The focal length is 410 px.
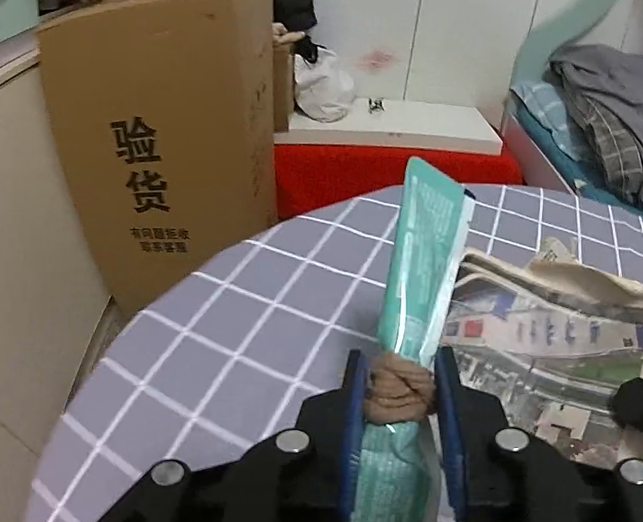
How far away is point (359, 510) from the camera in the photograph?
0.333 feet

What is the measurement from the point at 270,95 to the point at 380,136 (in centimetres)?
36.0

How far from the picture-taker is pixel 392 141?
1144mm

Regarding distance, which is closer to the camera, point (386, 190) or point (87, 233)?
point (386, 190)

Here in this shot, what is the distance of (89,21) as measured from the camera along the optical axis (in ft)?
1.868

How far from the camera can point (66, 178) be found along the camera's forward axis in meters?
0.802

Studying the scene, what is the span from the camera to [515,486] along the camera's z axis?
6.1 centimetres

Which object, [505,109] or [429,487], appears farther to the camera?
[505,109]

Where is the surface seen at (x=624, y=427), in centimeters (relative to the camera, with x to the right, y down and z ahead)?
(11.6, 6.8, 12.0)

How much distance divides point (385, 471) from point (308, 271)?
0.149 metres

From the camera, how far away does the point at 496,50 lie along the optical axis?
1190 millimetres

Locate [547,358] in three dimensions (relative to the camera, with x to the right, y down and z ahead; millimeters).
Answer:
(95, 42, 153)

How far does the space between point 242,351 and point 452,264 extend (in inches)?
4.61

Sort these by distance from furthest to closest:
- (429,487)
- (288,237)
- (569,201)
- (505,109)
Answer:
(505,109)
(569,201)
(288,237)
(429,487)

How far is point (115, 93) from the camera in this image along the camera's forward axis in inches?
26.39

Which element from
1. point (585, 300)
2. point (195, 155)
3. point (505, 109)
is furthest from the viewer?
point (505, 109)

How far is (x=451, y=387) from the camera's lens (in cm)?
9.5

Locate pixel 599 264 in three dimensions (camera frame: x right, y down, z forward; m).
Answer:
(0.195, 0.002, 0.243)

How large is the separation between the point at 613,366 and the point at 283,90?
1098 millimetres

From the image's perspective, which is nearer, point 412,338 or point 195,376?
point 412,338

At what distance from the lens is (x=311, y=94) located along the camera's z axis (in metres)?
1.139

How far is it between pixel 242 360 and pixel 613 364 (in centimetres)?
17.1

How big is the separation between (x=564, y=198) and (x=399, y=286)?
27.1cm
